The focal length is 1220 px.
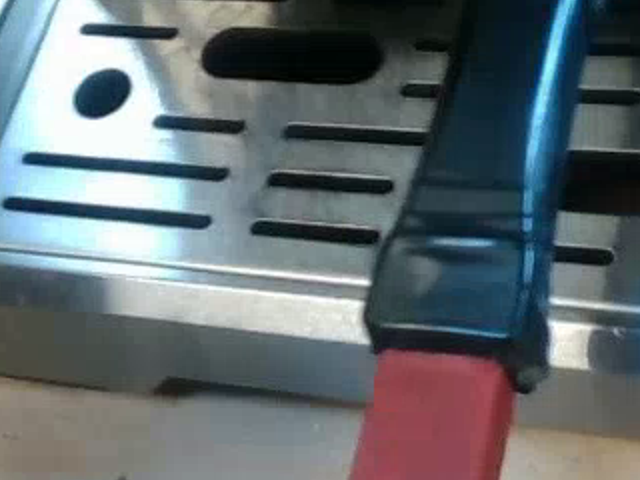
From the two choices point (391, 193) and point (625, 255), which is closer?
point (625, 255)

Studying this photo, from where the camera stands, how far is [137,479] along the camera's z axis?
36.5 centimetres

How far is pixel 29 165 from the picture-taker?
363 millimetres

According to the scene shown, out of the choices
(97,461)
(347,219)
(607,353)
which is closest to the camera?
(607,353)

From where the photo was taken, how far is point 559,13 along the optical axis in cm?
20.3

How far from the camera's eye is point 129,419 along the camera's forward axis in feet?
1.235

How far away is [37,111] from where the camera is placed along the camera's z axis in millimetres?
374

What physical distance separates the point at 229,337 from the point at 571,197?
97 millimetres

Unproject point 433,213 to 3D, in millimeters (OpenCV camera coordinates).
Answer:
(18, -4, 190)

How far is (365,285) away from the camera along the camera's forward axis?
1.014 feet

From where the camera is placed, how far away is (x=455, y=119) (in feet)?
0.649

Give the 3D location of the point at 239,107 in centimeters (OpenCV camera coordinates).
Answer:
(-2.3, -3.8, 35.1)

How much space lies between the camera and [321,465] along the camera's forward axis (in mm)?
349

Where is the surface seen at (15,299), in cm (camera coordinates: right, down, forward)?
(-8.4, 1.7, 34.6)

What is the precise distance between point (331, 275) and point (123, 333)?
6.4 cm

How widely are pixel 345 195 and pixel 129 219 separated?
65 millimetres

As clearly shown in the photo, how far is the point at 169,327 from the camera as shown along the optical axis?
1.079 ft

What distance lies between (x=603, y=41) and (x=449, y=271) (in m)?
0.161

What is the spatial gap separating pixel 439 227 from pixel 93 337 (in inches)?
7.02

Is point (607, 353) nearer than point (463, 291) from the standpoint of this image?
No

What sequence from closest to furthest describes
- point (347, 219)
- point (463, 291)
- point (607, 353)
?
point (463, 291) → point (607, 353) → point (347, 219)

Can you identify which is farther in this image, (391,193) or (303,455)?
(303,455)
